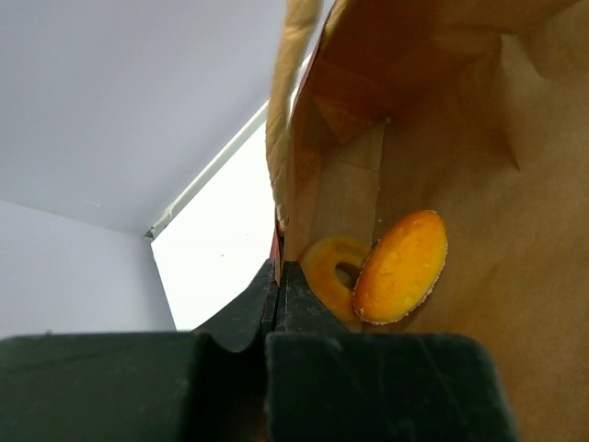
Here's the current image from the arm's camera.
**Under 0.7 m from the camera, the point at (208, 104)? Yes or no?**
yes

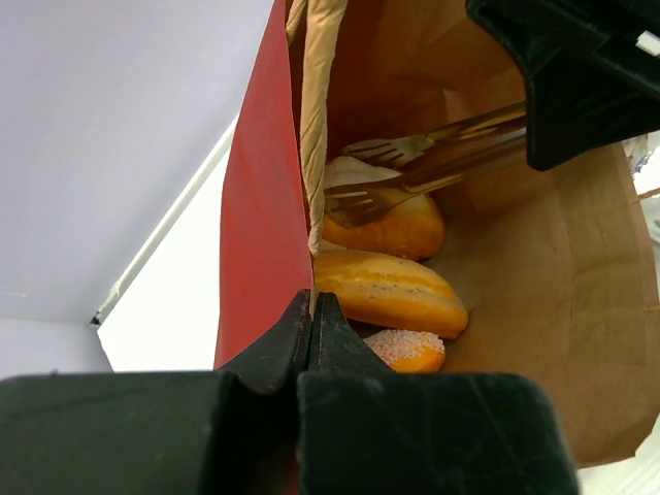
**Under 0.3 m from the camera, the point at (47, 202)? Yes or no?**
no

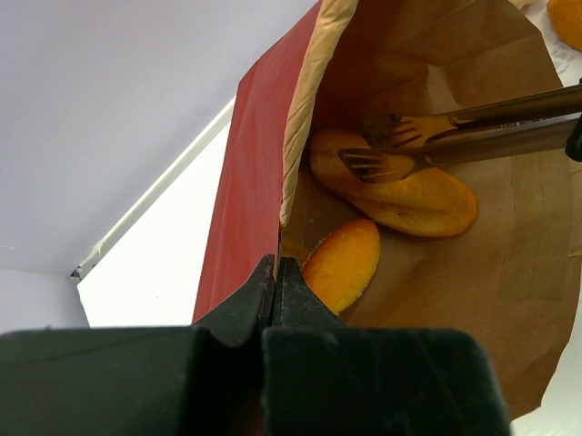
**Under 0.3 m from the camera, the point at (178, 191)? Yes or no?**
no

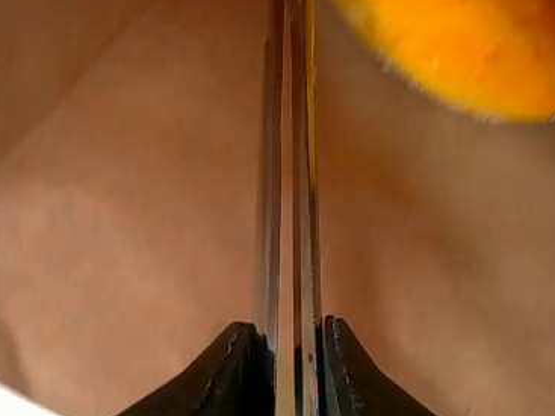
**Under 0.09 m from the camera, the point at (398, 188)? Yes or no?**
no

